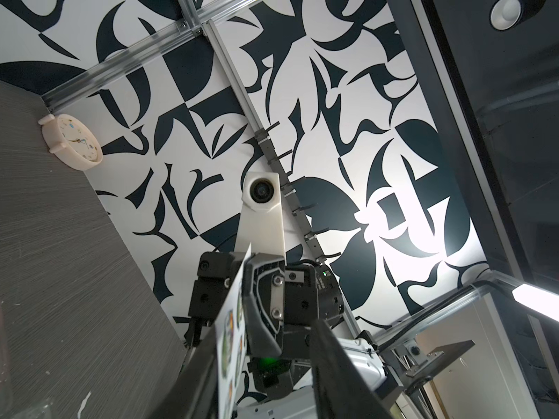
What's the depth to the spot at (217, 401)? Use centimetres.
8.0 centimetres.

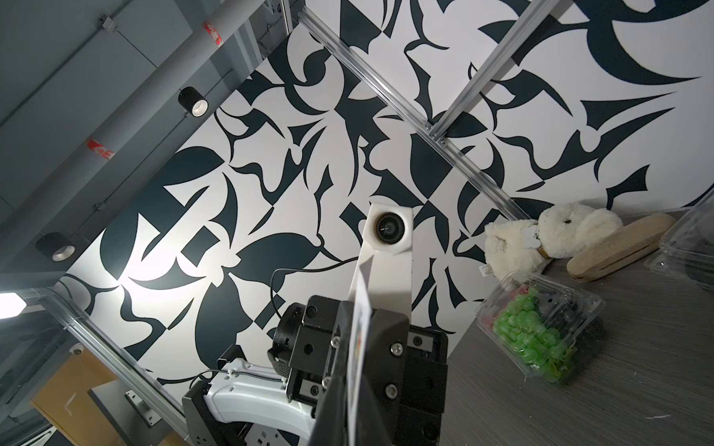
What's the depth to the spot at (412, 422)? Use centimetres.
14.8 centimetres.

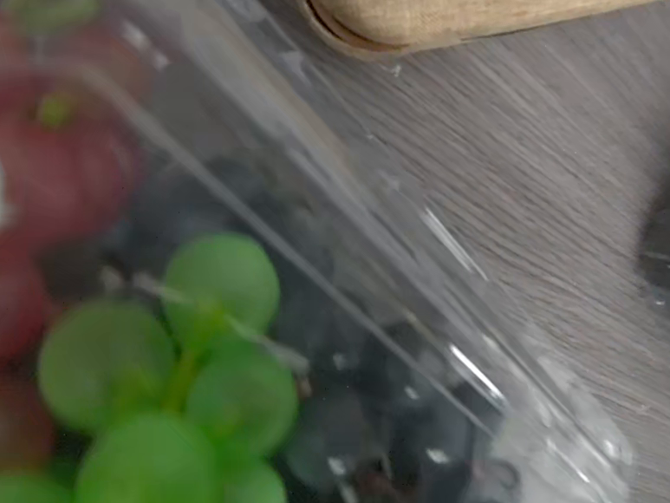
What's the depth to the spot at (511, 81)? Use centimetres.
19.8 centimetres.

